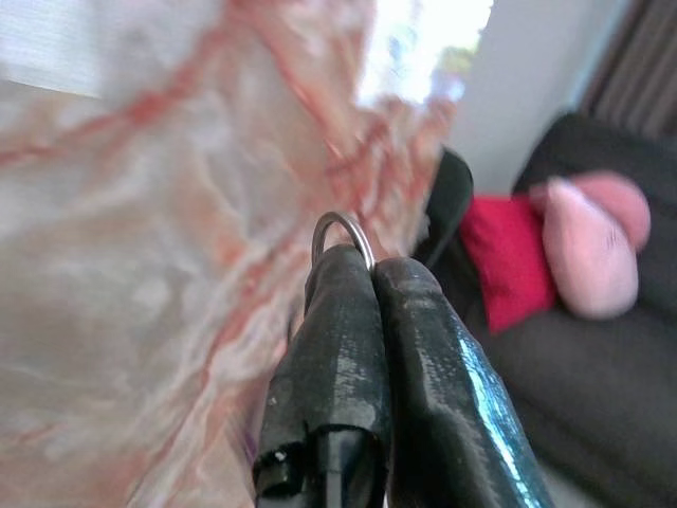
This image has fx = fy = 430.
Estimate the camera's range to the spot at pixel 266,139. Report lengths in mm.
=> Roughly 283 mm.
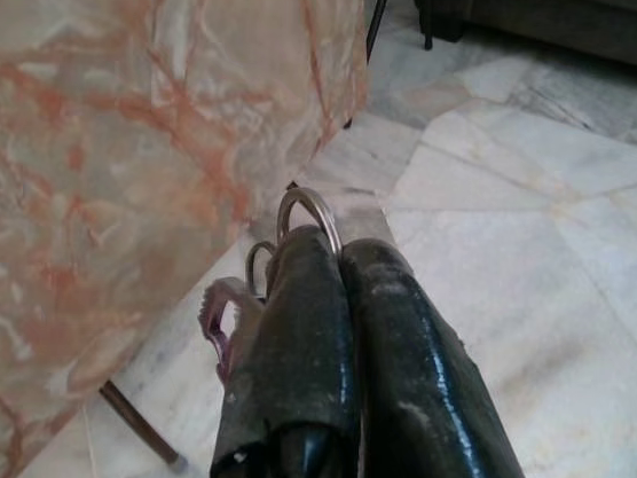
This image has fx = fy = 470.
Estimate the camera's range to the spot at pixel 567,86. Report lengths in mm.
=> Roughly 1186 mm.
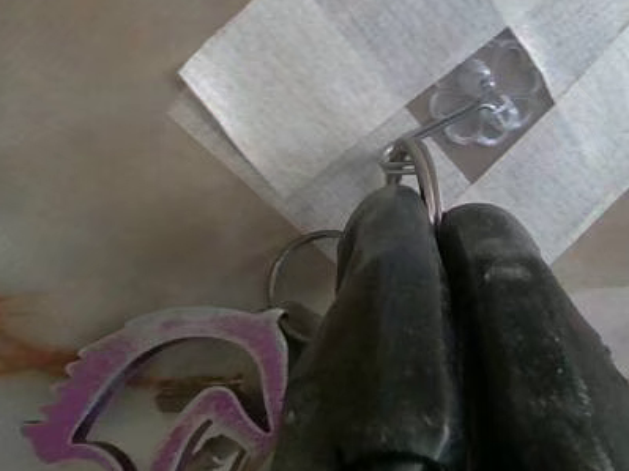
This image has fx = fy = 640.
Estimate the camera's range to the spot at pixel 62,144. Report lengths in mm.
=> Roughly 103 mm.
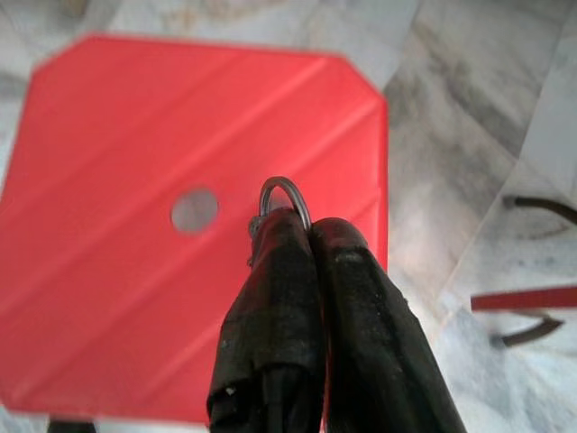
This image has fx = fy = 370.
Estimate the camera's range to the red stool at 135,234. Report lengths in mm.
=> Roughly 233 mm.
